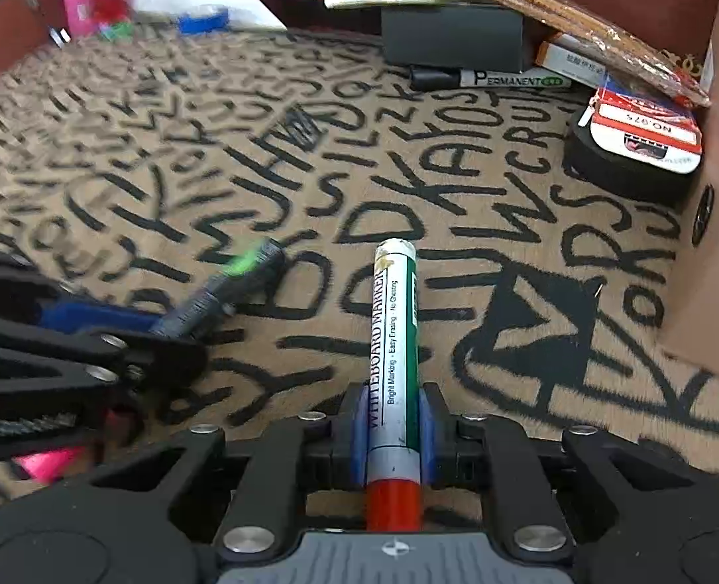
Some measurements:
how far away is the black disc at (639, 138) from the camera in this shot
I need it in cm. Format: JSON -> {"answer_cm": 20.2}
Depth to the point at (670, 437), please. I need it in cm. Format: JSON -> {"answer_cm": 14.8}
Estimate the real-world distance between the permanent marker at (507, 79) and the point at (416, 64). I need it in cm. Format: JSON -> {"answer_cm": 6.6}
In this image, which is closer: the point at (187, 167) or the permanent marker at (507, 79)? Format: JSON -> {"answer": "point at (187, 167)"}
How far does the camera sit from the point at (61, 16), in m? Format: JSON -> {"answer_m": 0.508}
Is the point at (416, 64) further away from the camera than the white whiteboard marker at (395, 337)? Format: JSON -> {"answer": true}
